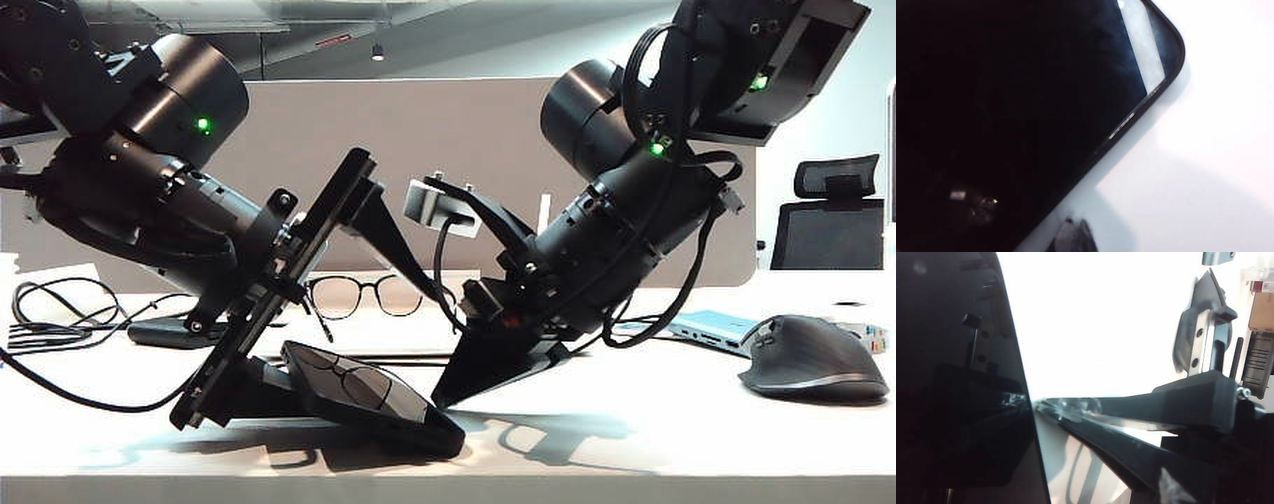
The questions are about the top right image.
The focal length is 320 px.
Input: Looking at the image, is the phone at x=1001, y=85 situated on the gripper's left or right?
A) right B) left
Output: B) left
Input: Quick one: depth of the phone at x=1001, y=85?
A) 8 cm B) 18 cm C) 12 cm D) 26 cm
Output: C) 12 cm
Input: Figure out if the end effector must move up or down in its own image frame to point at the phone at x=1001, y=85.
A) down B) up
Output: B) up
